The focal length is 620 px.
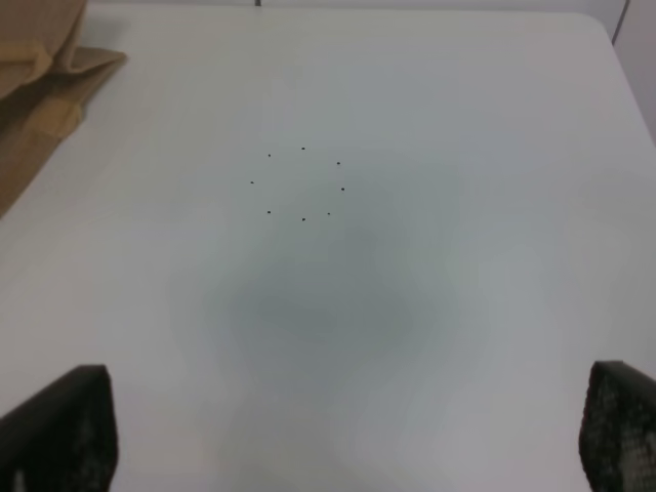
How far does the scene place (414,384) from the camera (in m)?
0.41

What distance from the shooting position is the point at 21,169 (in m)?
0.52

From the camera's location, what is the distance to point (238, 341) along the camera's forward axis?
16.87 inches

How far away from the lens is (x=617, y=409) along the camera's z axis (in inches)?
4.23

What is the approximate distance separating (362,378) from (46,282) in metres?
0.24

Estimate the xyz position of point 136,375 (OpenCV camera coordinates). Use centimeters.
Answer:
(-12.6, 8.4, 41.0)

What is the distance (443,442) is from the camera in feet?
1.27

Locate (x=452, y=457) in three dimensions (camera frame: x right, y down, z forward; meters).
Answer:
(0.074, 0.128, 0.382)

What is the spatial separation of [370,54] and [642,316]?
1.209 feet

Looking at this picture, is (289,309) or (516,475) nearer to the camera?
(516,475)

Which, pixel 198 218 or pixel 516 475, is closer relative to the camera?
pixel 516 475

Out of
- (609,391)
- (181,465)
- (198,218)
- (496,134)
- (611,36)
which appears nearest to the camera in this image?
(609,391)

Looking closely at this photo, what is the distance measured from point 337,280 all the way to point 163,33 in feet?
1.21

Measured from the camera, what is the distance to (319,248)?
48.4 cm

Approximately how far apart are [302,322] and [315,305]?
1.6 centimetres

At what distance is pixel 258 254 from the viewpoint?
18.83 inches

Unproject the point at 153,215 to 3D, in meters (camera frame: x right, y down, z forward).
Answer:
(-0.141, -0.025, 0.500)

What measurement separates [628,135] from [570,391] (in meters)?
0.28

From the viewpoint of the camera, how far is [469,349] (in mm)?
430

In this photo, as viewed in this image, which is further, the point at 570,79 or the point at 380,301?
the point at 570,79

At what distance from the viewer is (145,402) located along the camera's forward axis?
398mm

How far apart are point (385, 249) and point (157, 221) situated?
18.2 centimetres

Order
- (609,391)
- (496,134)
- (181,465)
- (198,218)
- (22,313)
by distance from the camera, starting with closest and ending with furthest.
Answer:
(609,391), (181,465), (22,313), (198,218), (496,134)
